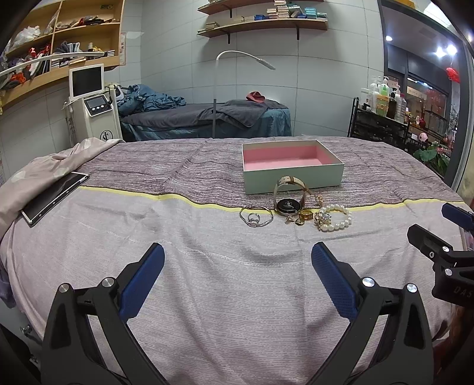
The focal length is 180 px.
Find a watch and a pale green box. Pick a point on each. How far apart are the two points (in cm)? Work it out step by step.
Watch: at (285, 207), depth ≈ 29.0 cm
Pale green box: at (259, 181), depth ≈ 32.7 cm
Gap across the image ≈ 6.0 cm
Depth gap = 32.7 − 29.0 = 3.7 cm
Distance = √(gap across the image² + depth gap²) = √(6.0² + 3.7²) = 7.0 cm
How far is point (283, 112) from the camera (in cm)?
115.1
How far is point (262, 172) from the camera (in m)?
0.318
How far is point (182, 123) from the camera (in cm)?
117.1
